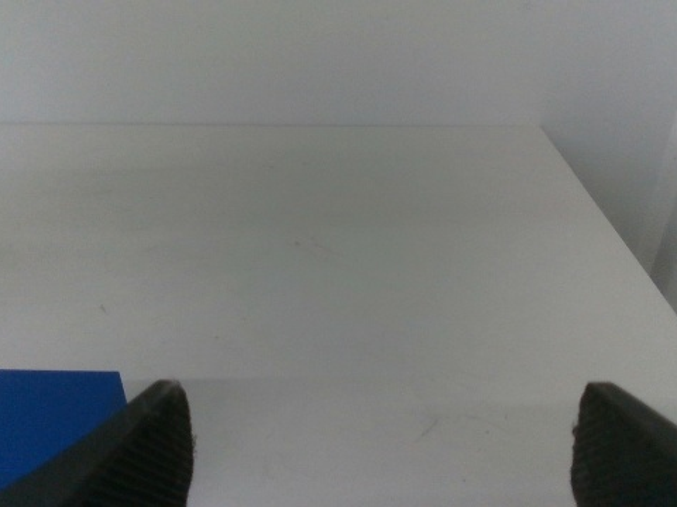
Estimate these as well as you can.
Which direction, left or right, aligns the end effector with the blue cube @ <26, 431>? Use a full sentence.
=> Relative to the end effector, the blue cube @ <26, 431> falls on the left.
Up-down offset from the TCP line to the blue cube @ <26, 431>, per the wrist camera? I need it in centimetres. Use a full sentence.
=> In the eye-in-hand camera, the up/down gap between the gripper's aim and the blue cube @ <26, 431> is 7.4 cm down.
Where along the depth axis is the blue cube @ <26, 431>, counting from the camera? I need it in centimetres. Use a full sentence.
=> From the viewpoint of this photo, the blue cube @ <26, 431> is 23.8 cm away.
